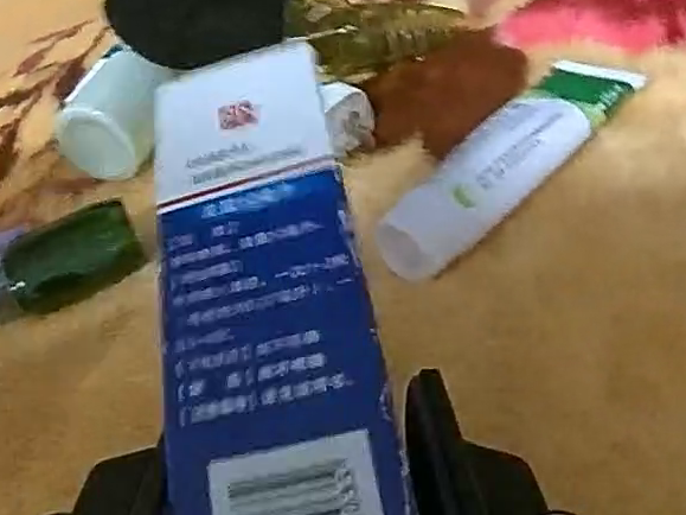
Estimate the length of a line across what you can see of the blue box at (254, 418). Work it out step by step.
Physical size ≈ 2.9 cm
Endpoints: (162, 433), (390, 397)
Size in the image = √((390 − 162)² + (433 − 397)²) = 231 px
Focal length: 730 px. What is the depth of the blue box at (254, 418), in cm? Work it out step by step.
Distance from the camera = focal length × physical size / size in the image = 730 × 2.9 / 231 = 9.2 cm
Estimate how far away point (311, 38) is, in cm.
27.7
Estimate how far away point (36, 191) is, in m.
0.325
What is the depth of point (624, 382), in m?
0.140
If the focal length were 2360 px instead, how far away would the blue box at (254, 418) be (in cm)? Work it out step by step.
Distance from the camera = focal length × physical size / size in the image = 2360 × 2.9 / 231 = 29.6 cm
